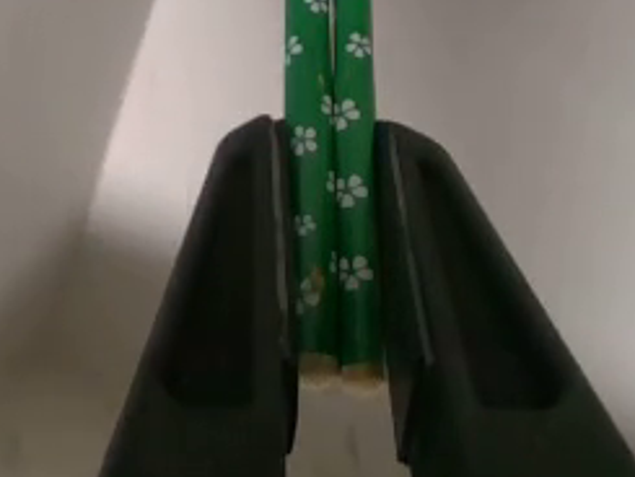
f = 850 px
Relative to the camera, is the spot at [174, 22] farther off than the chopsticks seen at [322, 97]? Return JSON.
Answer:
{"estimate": true}
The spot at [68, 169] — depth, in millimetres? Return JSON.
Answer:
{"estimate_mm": 297}
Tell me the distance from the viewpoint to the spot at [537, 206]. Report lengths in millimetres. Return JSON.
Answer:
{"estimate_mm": 335}
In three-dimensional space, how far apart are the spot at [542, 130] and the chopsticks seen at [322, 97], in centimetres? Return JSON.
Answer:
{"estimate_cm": 21}
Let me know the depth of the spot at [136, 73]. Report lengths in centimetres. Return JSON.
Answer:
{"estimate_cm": 32}
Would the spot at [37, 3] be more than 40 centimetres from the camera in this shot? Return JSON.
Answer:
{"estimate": false}
